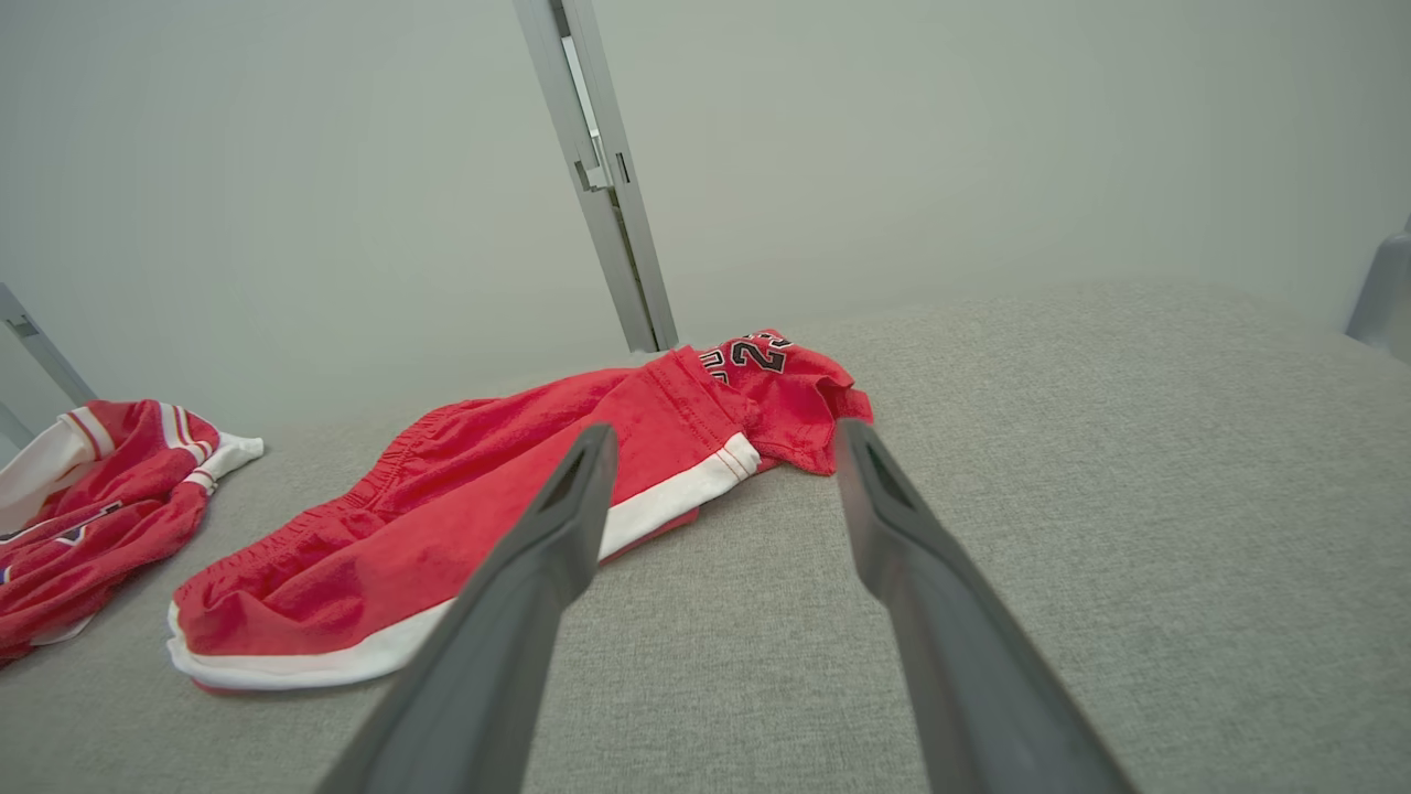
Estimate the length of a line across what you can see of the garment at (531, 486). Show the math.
True size ≈ 34.3 cm
Endpoints: (170, 650), (823, 355)
Apparent size = sqrt((823 - 170)^2 + (650 - 355)^2) = 717 px
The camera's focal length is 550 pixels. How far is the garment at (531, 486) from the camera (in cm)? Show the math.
Depth = focal length * true size / apparent size = 550 * 34.3 / 717 = 26.3 cm
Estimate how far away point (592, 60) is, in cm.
62.0
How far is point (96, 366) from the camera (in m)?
0.885
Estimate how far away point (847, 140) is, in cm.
64.5
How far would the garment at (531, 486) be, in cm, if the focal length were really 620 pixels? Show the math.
Depth = focal length * true size / apparent size = 620 * 34.3 / 717 = 29.7 cm
